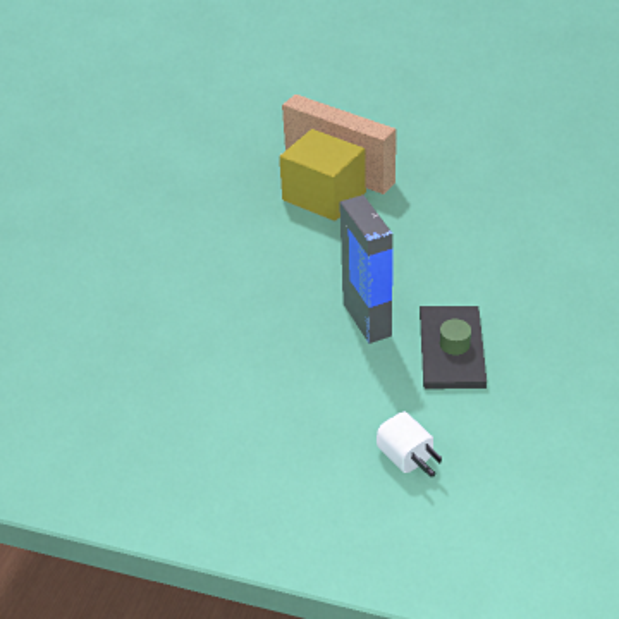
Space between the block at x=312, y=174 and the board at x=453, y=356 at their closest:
0.137 m
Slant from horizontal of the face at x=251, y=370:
0°
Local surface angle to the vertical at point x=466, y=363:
89°
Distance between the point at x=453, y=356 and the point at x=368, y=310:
0.074 m
